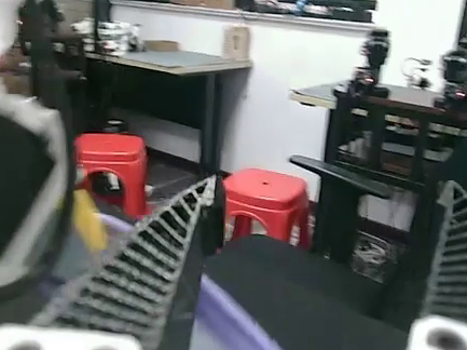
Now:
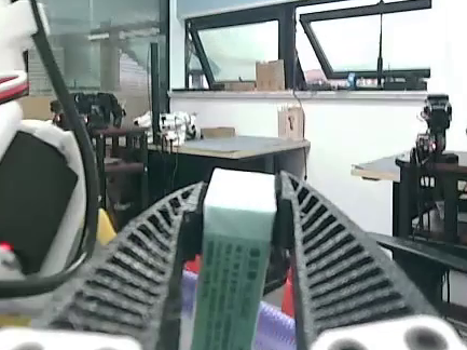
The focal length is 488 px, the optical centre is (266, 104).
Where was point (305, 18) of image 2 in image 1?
out of view
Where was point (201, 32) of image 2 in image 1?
out of view
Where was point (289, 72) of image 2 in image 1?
out of view
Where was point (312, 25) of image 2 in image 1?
out of view
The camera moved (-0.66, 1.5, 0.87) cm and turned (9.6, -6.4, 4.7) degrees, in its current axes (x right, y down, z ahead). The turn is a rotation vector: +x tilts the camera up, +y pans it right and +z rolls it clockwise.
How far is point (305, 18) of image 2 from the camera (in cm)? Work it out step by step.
Same point in image 1: out of view, so can't triangulate
Depth ≈ 257.0 cm
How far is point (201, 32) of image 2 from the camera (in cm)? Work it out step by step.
Same point in image 1: out of view, so can't triangulate
Depth ≈ 304.6 cm
